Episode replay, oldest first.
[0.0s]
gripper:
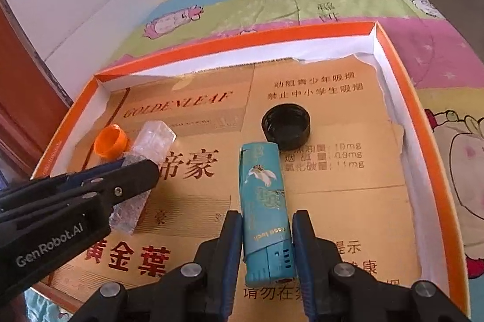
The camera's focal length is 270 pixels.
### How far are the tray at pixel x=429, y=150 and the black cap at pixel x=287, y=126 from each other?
8.6cm

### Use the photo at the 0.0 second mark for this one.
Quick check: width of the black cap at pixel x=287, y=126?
3.0cm

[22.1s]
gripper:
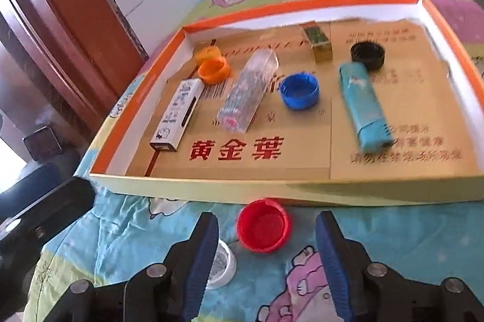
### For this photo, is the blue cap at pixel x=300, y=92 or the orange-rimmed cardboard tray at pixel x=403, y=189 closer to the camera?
The orange-rimmed cardboard tray

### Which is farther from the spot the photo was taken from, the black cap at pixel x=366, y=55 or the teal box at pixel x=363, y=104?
The black cap

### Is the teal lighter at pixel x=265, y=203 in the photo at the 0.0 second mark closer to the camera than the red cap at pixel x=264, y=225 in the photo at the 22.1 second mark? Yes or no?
Yes

